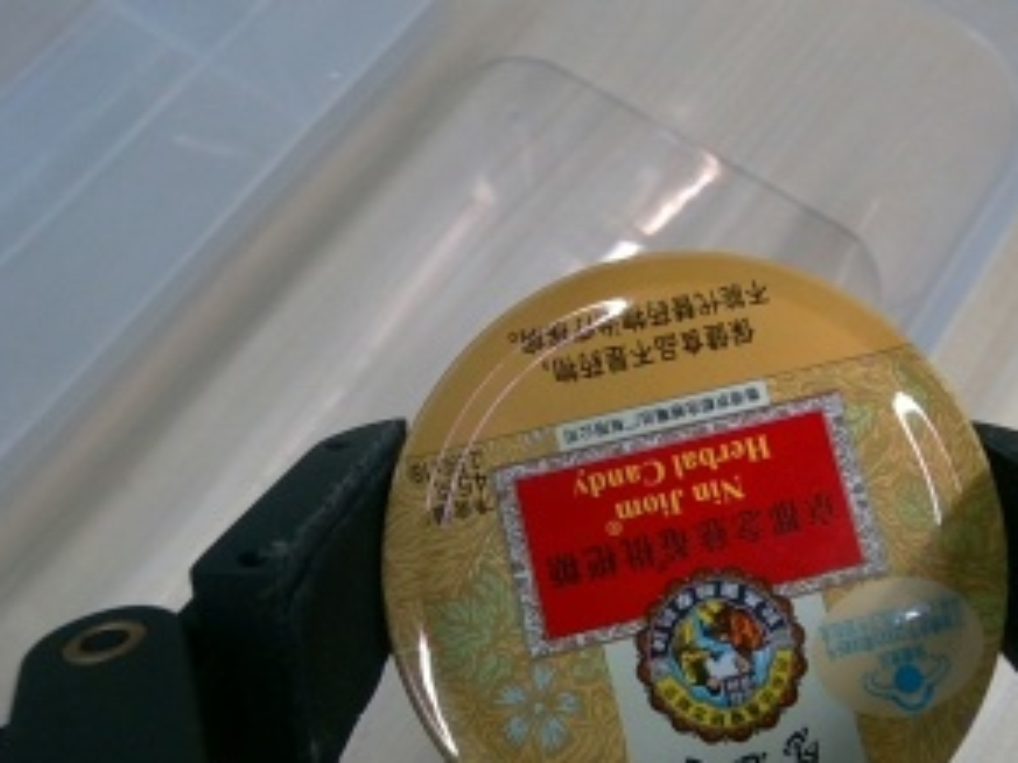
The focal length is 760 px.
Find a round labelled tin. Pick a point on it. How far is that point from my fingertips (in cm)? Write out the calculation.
Where the fingertips would meet: pixel (680, 470), depth ≈ 11.4 cm
Round labelled tin: pixel (694, 547), depth ≈ 8.0 cm
Ahead = object depth - fingertip depth = 8.0 - 11.4 = -3.4 cm
Right of the fingertips ≈ -0.1 cm
Down from the fingertips ≈ 0.6 cm
Total distance = √(ahead² + right² + down²) = √((-3.4)² + (-0.1)² + 0.6²) = 3.5 cm
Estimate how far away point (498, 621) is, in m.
0.079
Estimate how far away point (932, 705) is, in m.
0.079
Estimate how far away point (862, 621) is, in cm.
8.0
